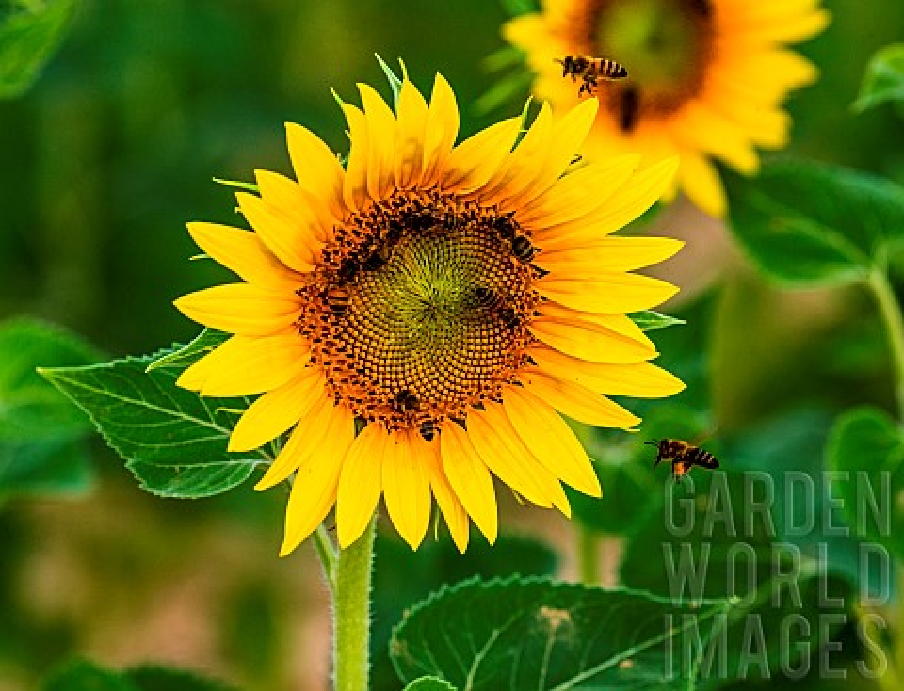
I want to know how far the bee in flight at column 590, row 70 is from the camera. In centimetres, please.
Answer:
about 50.2 centimetres
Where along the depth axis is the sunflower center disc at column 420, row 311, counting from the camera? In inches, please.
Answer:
about 18.2 inches
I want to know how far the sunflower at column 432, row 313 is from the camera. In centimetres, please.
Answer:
about 46.3 centimetres
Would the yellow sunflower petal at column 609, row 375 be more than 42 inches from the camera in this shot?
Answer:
no
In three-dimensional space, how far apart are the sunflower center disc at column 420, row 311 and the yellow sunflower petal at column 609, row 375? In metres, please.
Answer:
about 0.037 metres
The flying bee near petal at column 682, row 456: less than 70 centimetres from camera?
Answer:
yes
